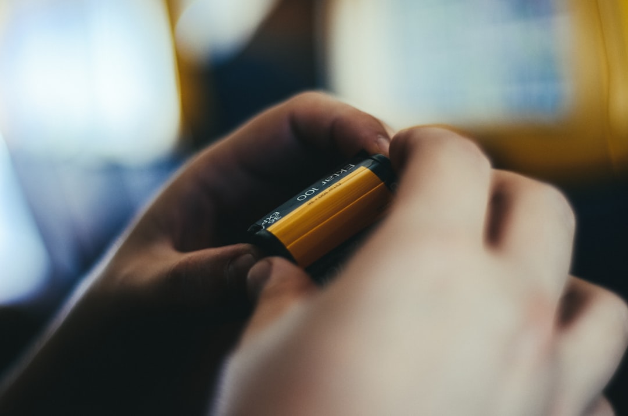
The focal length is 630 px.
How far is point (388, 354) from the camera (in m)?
0.13
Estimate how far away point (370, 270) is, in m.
0.14
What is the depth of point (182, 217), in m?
0.24
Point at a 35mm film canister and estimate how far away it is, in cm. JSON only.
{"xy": [327, 214], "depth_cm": 17.9}
